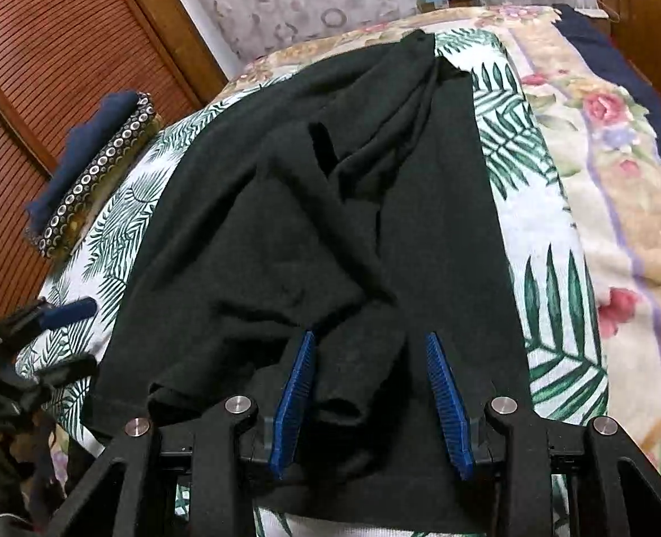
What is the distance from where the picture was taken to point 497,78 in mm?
245

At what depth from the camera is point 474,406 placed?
80mm

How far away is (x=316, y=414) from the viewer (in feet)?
0.393

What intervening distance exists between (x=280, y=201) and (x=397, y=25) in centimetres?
131.1

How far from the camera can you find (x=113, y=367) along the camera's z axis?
0.191 metres

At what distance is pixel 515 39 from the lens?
79.4 centimetres

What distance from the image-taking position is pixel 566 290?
136 mm

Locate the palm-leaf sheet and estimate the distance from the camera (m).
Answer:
(554, 228), 0.157 m

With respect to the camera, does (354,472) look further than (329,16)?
No

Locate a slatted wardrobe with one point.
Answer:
(34,52)

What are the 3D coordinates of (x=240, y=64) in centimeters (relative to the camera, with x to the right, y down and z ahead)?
(-67.7, -142.1, 214.8)

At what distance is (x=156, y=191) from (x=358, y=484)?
1.311ft

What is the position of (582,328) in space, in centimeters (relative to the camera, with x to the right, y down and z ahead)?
(10.8, 2.8, 12.4)

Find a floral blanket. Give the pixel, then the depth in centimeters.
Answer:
(656, 261), 32.2 centimeters

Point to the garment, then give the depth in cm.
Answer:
(328, 216), 17.1 cm

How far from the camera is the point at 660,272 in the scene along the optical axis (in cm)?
31.2

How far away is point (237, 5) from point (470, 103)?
2.281 meters

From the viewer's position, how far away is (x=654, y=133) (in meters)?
0.422

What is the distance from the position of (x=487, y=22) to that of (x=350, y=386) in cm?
130.9

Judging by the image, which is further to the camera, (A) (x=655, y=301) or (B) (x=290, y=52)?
(B) (x=290, y=52)

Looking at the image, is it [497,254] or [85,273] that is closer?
[497,254]
